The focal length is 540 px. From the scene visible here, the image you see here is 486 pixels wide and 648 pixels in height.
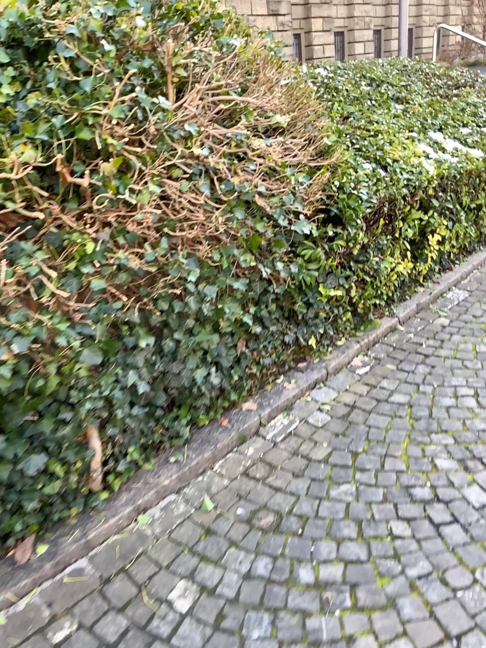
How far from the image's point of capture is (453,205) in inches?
158

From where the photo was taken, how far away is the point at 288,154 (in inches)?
106

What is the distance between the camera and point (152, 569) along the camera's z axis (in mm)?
1903

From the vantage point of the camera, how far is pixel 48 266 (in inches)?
75.1

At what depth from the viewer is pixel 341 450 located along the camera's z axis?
2412 mm

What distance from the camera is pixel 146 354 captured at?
216cm

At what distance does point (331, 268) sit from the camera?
3.05 m

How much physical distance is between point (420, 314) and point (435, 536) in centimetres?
193

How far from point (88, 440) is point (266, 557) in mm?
772

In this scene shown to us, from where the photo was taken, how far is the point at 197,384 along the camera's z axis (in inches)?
95.2

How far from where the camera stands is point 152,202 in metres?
2.03

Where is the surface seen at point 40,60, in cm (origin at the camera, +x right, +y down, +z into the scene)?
(-82, -105, 219)

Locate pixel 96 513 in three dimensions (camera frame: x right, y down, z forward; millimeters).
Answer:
(-562, 760, 2068)

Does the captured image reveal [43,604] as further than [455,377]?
No

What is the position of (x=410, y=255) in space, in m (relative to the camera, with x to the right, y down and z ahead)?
(1.16, -0.42, 3.70)

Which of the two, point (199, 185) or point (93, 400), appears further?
point (199, 185)

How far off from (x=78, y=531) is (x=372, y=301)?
221 centimetres

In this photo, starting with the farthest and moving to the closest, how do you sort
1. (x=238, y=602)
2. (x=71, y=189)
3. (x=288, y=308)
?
(x=288, y=308)
(x=71, y=189)
(x=238, y=602)

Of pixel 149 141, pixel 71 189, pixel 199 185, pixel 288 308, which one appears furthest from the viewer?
pixel 288 308

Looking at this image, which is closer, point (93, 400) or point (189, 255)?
point (93, 400)

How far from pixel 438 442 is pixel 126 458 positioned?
1.35 m

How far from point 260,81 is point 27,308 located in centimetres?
168

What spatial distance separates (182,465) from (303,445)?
56 centimetres
